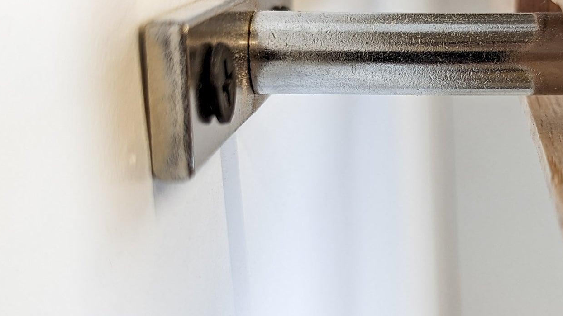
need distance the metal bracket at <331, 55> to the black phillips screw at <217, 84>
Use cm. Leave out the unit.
1.8
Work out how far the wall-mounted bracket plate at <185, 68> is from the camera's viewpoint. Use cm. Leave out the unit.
14.8
